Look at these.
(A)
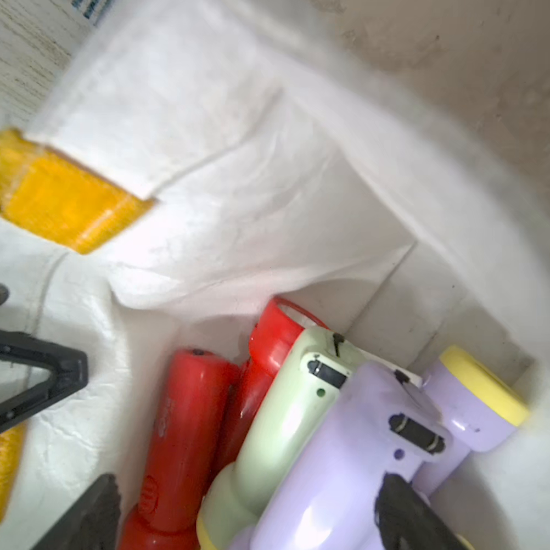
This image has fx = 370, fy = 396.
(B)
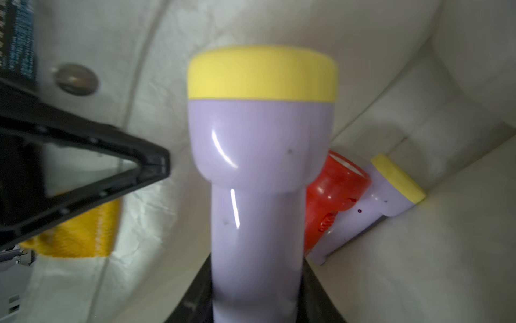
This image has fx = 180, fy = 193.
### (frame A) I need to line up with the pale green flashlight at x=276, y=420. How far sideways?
11 mm to the right

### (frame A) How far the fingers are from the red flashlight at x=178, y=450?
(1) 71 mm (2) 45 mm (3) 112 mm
3

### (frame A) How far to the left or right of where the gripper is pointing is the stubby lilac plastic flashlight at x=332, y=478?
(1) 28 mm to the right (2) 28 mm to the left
1

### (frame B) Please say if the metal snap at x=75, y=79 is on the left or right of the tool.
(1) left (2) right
1

